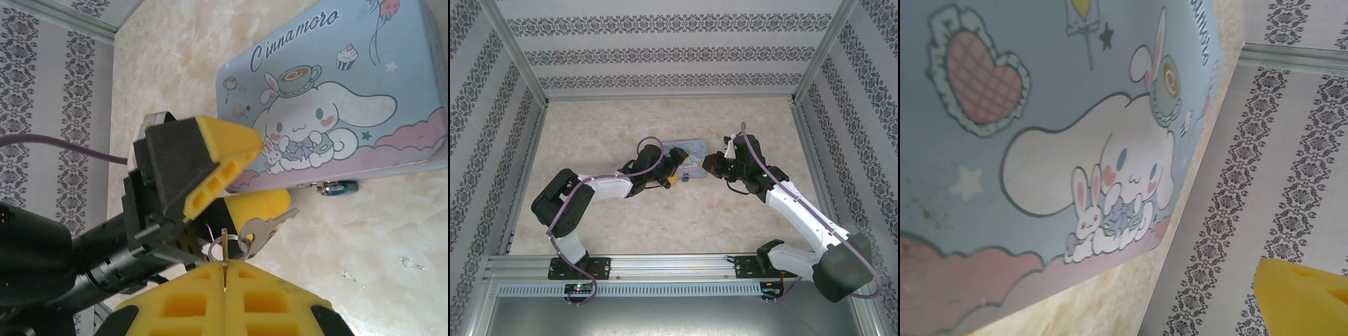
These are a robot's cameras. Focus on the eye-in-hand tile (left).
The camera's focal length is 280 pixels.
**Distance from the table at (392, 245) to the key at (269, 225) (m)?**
Around 0.098 m, point to point.

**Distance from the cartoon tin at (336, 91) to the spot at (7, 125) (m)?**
Around 0.722 m, point to point.

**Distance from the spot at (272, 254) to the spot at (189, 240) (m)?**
Around 0.147 m, point to point.

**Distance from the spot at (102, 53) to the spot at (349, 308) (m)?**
Around 0.835 m, point to point.

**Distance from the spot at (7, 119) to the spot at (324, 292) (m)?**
Around 0.733 m, point to point.

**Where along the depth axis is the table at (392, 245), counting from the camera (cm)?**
Close to 21.9 cm.

